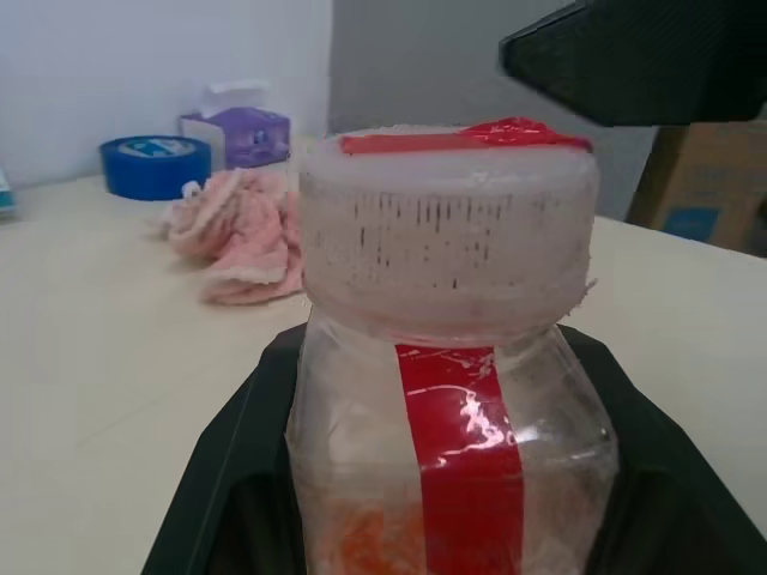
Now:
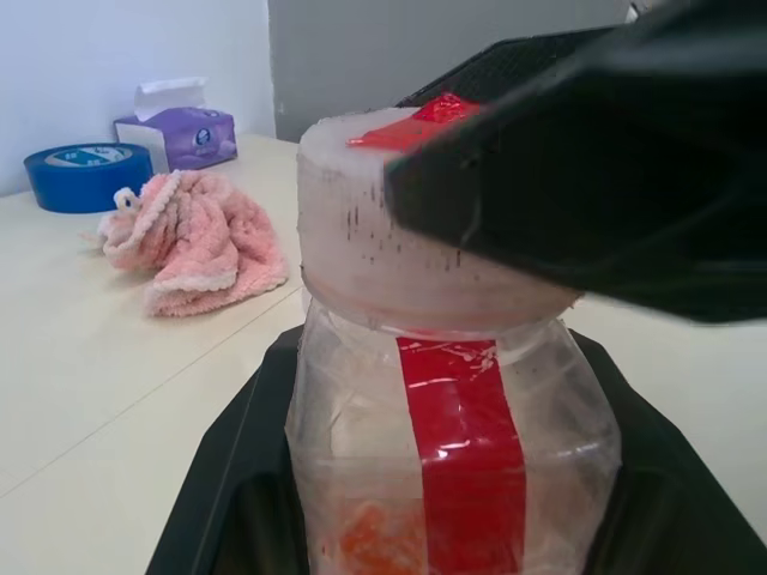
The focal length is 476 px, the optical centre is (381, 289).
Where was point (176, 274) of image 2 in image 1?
[231, 265]
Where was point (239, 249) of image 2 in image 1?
[289, 247]
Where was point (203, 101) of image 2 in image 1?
[263, 103]
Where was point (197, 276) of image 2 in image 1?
[250, 268]
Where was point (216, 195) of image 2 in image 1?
[272, 195]
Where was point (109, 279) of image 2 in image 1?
[169, 264]
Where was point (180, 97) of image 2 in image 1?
[242, 98]
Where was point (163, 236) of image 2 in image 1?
[221, 228]
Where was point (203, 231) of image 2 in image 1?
[258, 227]
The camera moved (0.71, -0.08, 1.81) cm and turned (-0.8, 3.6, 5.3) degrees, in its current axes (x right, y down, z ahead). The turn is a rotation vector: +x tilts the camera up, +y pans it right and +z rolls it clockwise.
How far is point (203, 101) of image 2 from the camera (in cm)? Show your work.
Match in image 1: (263, 103)
Lens distortion: small
Corrected for the turn = (263, 103) rotated by (0.8, -3.6, -5.3) degrees = (212, 105)
Disparity in x = 212 − 203 = 9 px, too small to triangulate
Depth by eye ≈ 65.8 cm
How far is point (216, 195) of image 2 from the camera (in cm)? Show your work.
Match in image 1: (272, 195)
Lens distortion: small
Corrected for the turn = (272, 195) rotated by (0.8, -3.6, -5.3) degrees = (231, 198)
Disparity in x = 231 − 216 = 15 px
Pixels from centre = 231 − 381 = -150 px
Depth = (focal length × move right − pixels from centre × move ahead) / disparity = (476 × 0.71 − (-150) × 1.81) / 15 = (337.96 − (-271.5)) / 15 = 609.46 / 15 = 40.6 cm
